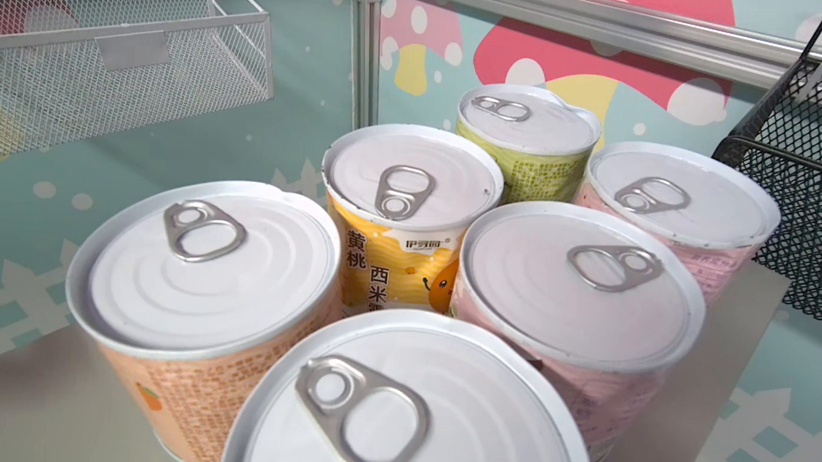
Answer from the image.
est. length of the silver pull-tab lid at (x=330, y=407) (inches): 1.2
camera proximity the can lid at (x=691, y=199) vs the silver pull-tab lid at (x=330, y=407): silver pull-tab lid
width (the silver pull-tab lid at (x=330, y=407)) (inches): 0.8
